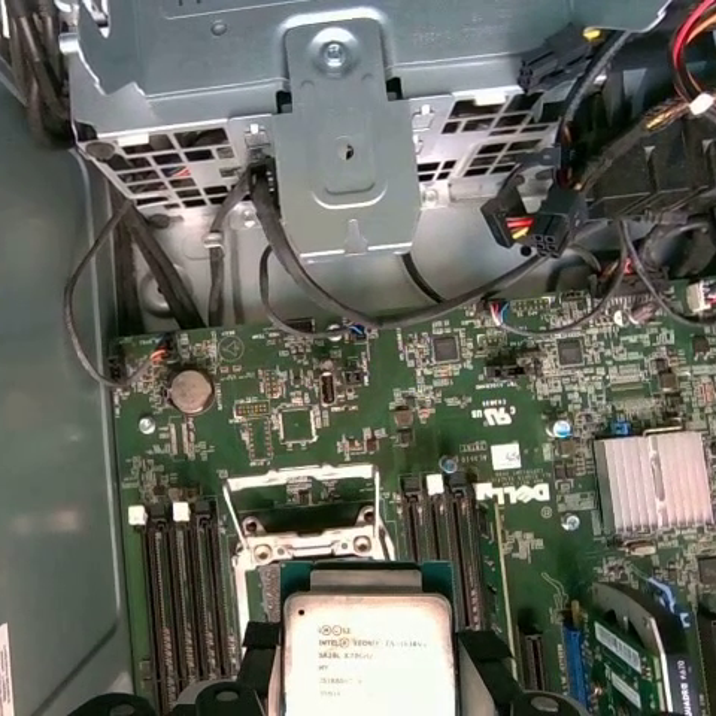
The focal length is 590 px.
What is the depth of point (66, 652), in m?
0.219
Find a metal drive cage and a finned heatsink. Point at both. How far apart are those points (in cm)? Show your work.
Metal drive cage: at (330, 103), depth ≈ 20.6 cm
Finned heatsink: at (657, 482), depth ≈ 26.3 cm
Difference across the image ≈ 20.9 cm
Depth difference = 26.3 − 20.6 = 5.7 cm
Distance = √(difference across the image² + depth difference²) = √(20.9² + 5.7²) = 21.7 cm
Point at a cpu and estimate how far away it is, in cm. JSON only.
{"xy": [366, 654], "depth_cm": 14.6}
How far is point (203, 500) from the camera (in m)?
0.280
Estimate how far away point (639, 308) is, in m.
0.274
